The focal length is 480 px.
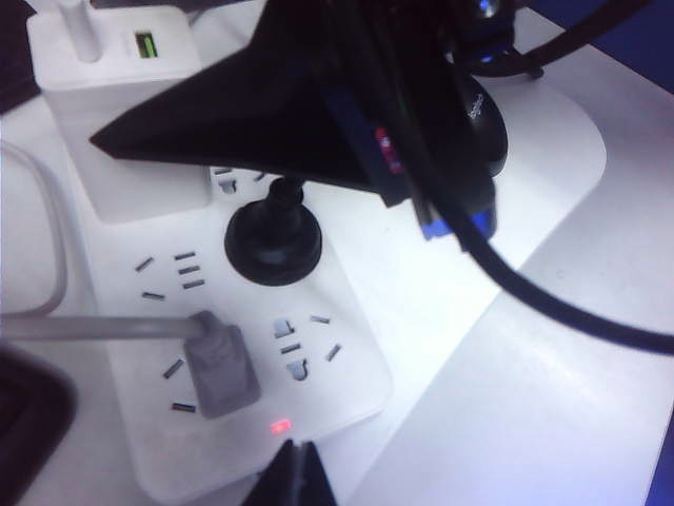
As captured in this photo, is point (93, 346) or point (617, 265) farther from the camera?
point (617, 265)

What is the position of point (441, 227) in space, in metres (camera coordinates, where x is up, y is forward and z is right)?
(0.007, 0.117, 0.023)

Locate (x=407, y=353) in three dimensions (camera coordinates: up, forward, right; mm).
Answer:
(-44, 213, 27)

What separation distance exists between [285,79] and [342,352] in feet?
0.359

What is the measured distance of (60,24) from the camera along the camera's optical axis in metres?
0.132

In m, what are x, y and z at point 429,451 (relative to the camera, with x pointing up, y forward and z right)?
(-0.100, 0.243, 0.042)

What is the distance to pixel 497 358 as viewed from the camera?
0.909 ft

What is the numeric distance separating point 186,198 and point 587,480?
247 millimetres

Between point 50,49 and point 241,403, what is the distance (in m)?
0.121

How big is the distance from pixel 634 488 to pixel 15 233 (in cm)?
32.5

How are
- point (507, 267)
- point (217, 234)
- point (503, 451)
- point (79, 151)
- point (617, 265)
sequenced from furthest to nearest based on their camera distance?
point (617, 265)
point (503, 451)
point (217, 234)
point (79, 151)
point (507, 267)

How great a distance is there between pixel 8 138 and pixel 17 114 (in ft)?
0.046

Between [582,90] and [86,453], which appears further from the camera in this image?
[582,90]

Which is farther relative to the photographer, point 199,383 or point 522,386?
point 522,386

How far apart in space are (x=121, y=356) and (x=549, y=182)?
23.9 cm

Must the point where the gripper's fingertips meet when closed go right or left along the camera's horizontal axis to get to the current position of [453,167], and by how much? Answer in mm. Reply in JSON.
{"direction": "right", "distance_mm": 32}

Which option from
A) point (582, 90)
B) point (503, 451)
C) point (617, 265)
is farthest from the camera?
point (582, 90)

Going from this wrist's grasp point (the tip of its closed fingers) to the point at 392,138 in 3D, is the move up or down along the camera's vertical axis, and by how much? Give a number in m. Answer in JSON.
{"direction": "up", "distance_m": 0.061}

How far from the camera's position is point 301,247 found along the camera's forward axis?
0.190 meters

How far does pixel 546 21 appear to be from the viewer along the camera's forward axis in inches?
18.52

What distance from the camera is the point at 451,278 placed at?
0.236 meters

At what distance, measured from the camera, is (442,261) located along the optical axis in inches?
9.42

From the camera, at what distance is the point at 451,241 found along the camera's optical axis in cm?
24.6

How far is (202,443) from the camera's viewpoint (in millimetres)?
160

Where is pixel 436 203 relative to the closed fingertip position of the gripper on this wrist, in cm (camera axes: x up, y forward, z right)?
(4.8, 0.2, 2.8)

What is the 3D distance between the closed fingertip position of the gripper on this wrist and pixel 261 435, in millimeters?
77

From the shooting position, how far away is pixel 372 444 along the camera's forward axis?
192 mm
